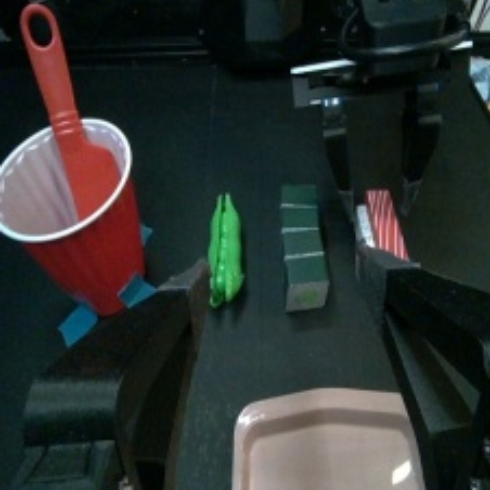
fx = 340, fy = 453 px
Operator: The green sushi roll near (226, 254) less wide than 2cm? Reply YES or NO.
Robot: NO
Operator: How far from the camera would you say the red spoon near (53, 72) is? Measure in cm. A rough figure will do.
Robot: 28cm
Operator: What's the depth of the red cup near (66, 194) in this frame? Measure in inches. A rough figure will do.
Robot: 13in
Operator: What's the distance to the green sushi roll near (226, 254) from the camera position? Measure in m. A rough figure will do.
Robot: 0.35m
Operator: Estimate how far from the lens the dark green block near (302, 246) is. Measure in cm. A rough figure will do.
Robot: 34cm
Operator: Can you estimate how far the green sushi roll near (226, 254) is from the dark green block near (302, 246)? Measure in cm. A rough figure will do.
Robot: 8cm
